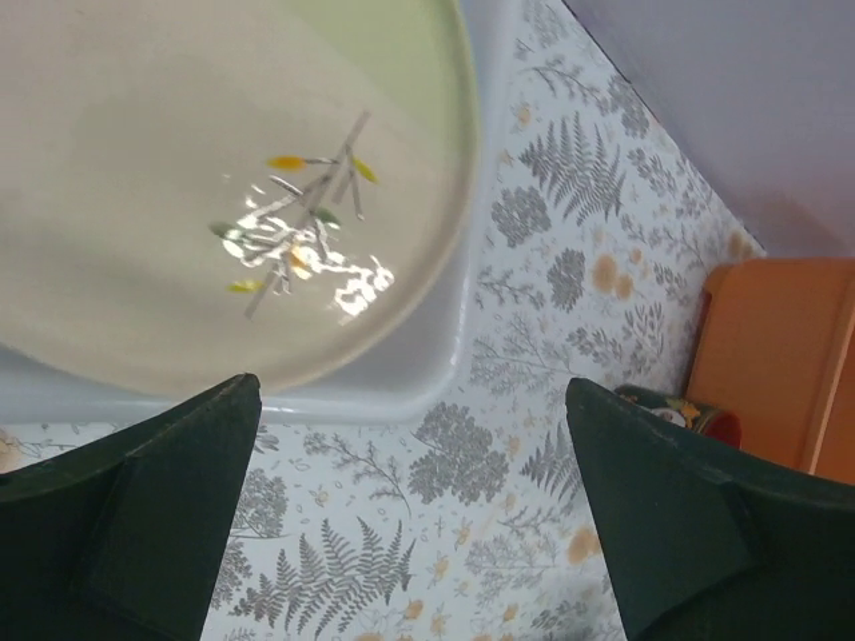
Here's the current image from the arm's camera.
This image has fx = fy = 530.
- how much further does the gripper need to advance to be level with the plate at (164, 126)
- ~0.084 m
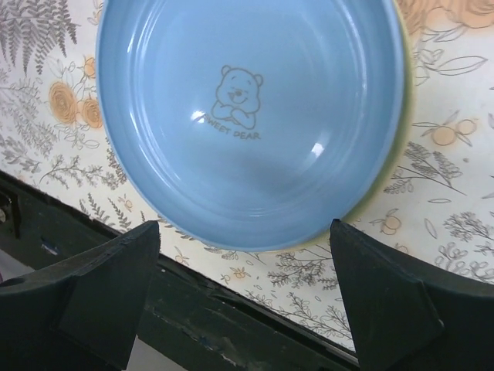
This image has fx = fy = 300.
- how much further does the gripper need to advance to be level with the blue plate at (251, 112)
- ~0.082 m
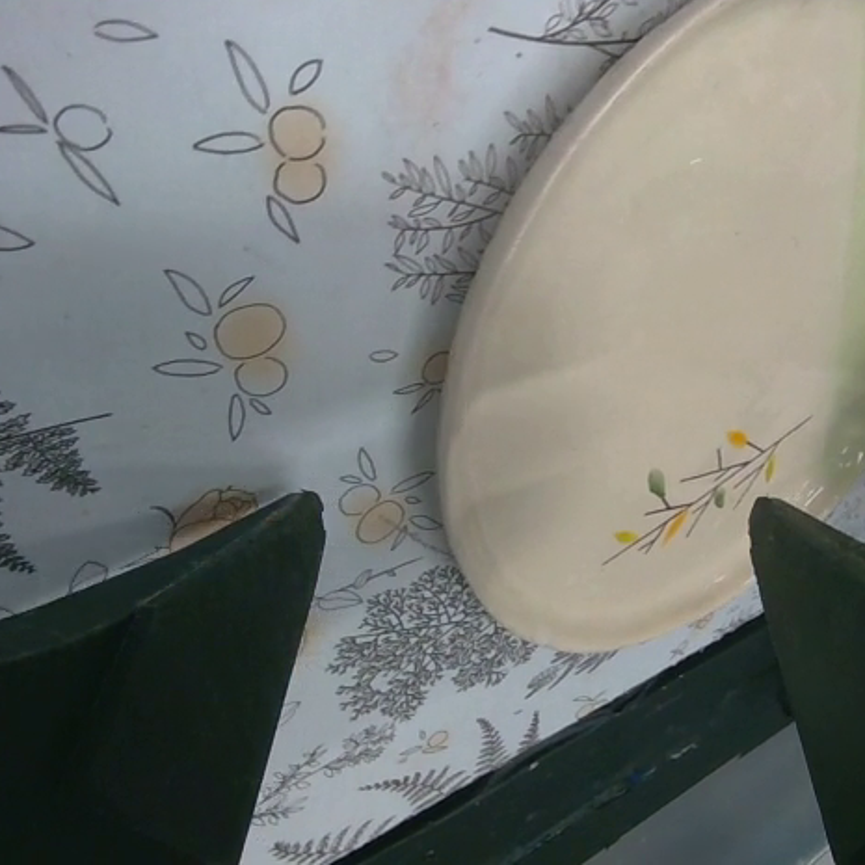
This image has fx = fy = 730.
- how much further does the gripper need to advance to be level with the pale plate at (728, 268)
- ~0.073 m
